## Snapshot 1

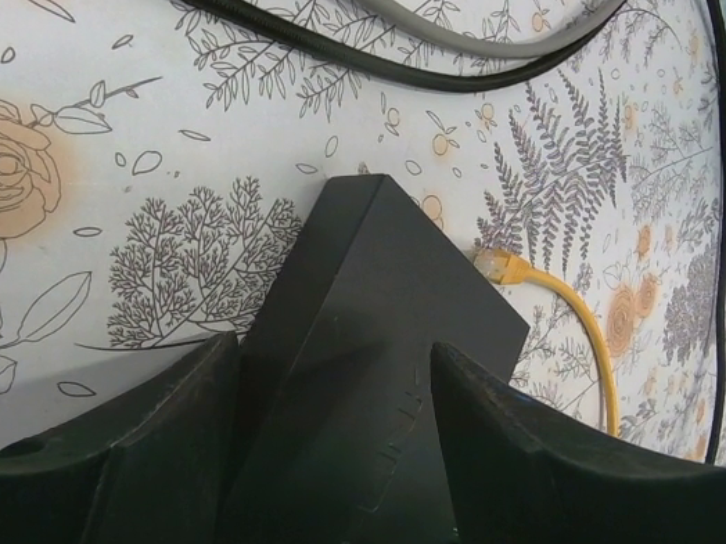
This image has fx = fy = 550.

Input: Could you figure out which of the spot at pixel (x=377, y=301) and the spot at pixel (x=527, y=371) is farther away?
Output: The more distant is the spot at pixel (x=527, y=371).
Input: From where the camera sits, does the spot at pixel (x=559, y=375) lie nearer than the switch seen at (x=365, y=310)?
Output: no
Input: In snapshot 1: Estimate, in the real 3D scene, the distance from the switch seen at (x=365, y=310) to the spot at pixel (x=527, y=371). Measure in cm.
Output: Close to 14.6cm.
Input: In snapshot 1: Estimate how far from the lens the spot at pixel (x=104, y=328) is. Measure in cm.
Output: 12.8cm from the camera.
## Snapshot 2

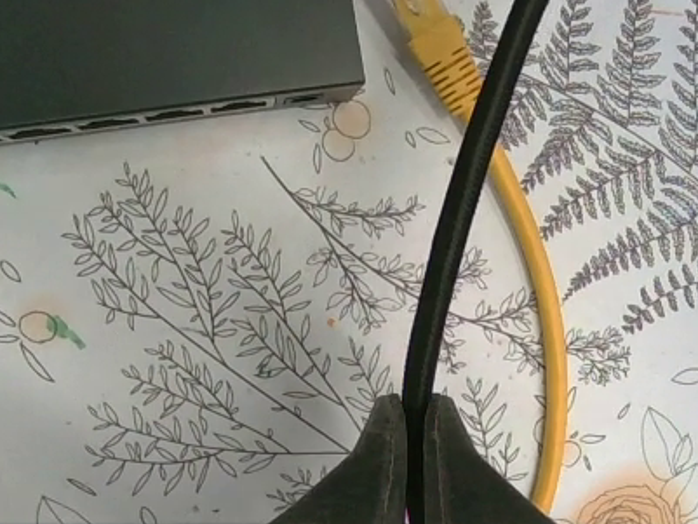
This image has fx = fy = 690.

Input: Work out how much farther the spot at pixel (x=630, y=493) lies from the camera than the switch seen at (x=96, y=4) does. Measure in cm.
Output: It's 5.2cm deeper.
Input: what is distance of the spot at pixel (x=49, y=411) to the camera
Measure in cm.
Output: It's 17.7cm away.
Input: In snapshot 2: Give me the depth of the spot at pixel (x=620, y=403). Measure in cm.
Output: It's roughly 19.8cm from the lens.
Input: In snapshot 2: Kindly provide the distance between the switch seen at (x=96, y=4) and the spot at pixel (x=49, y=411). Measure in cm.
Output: The distance is about 9.7cm.
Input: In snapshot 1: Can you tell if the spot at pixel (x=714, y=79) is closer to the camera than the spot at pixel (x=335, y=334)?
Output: no
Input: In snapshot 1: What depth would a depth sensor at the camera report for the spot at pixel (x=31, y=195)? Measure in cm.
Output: Roughly 11.5cm from the viewpoint.
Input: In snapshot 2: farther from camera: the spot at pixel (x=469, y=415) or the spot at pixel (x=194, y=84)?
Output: The farther one is the spot at pixel (x=469, y=415).
